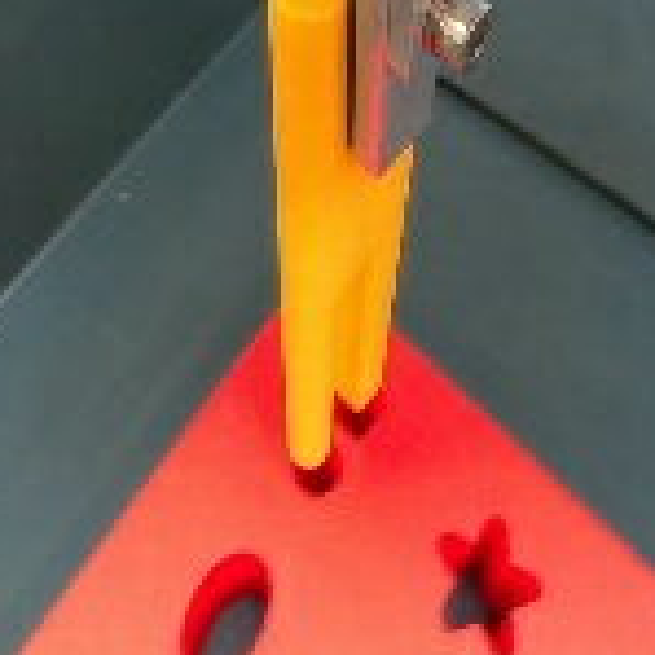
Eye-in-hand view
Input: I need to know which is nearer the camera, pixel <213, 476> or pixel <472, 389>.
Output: pixel <213, 476>
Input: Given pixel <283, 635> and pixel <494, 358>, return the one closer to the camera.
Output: pixel <283, 635>
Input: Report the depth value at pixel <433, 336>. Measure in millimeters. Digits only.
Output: 350
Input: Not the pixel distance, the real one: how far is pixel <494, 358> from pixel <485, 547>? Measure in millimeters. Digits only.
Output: 85
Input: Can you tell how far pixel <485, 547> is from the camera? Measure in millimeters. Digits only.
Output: 284
